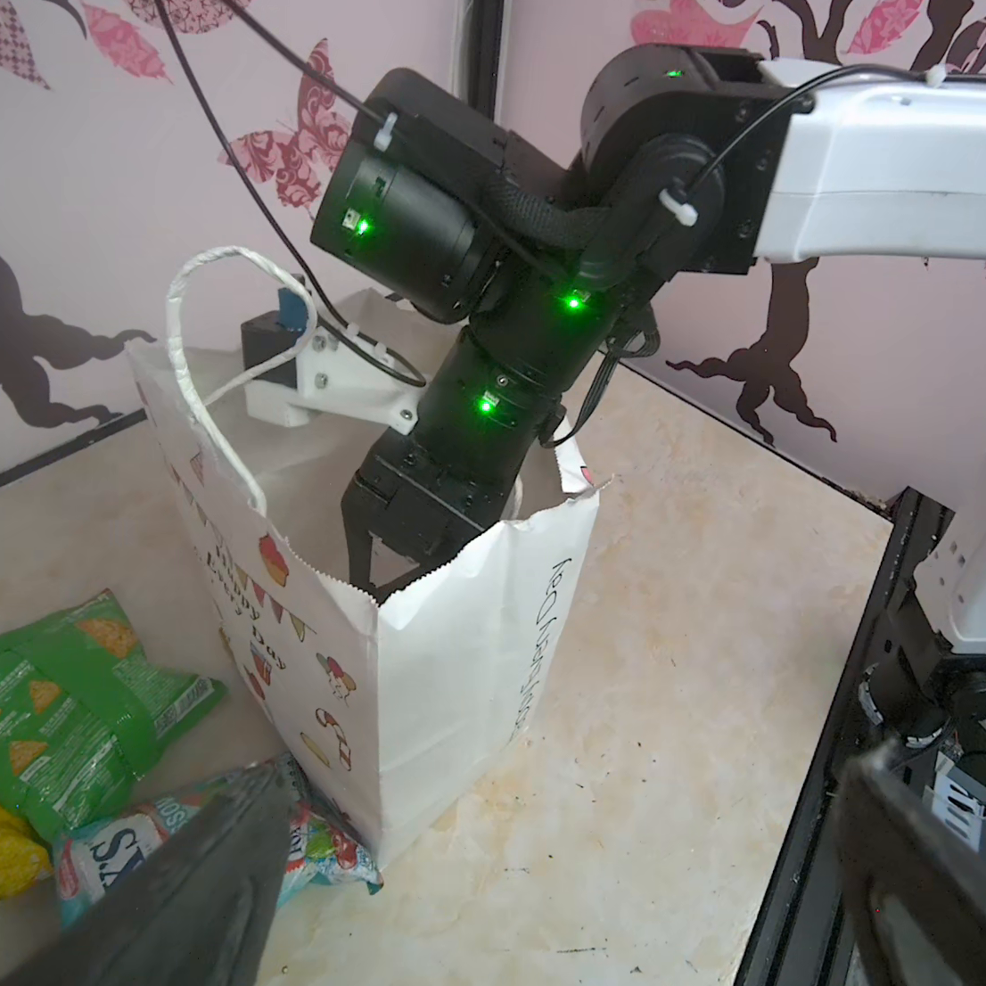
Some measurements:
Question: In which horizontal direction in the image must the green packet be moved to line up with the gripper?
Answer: right

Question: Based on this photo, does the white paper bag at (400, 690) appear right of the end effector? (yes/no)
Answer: no

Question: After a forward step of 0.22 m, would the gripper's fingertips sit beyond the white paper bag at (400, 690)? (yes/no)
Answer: yes

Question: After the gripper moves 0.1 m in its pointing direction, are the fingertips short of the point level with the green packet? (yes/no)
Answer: yes

